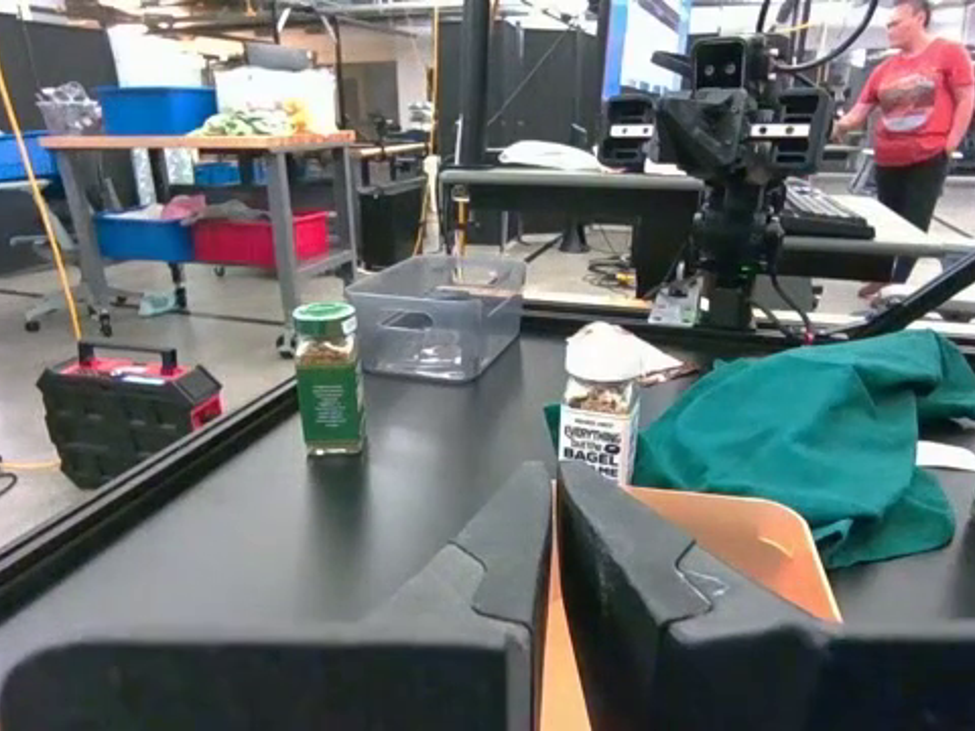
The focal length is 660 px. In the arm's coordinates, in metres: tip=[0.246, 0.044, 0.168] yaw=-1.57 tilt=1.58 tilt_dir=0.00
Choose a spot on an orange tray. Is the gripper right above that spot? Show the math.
Orange tray: pixel (752, 530)
Where the gripper would land: below the image
Error right in the image ≈ 0.110 m
Error up in the image ≈ 0.167 m
Image right, in the arm's axes = (cos(yaw), sin(yaw)) = (cos(-1.57), sin(-1.57)) = (0.001, -1.000)
Image up, in the arm's axes = (-sin(yaw), cos(yaw)) = (1.000, 0.001)
Move = error right × image right + error up × image up = 0.110 × (0.001, -1.000) + 0.167 × (1.000, 0.001) = (0.167, -0.110) m
Goal = tip + move = (0.246, 0.044) + (0.167, -0.110) = (0.413, -0.066) m
Distance to move = √(0.167² + (-0.110)²) = 0.200 m
Lined up (within 0.02 m)? 0.200 ≥ 0.02, so no
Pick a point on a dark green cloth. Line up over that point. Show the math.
Dark green cloth: pixel (793, 429)
Where the gripper would land: below the image
Error right in the image ≈ 0.186 m
Error up in the image ≈ 0.300 m
Image right, in the arm's axes = (cos(yaw), sin(yaw)) = (cos(-1.57), sin(-1.57)) = (0.001, -1.000)
Image up, in the arm's axes = (-sin(yaw), cos(yaw)) = (1.000, 0.001)
Move = error right × image right + error up × image up = 0.186 × (0.001, -1.000) + 0.300 × (1.000, 0.001) = (0.300, -0.186) m
Goal = tip + move = (0.246, 0.044) + (0.300, -0.186) = (0.546, -0.142) m
Distance to move = √(0.300² + (-0.186)²) = 0.353 m
Lined up before moving (within 0.02 m)? 0.353 ≥ 0.02, so no
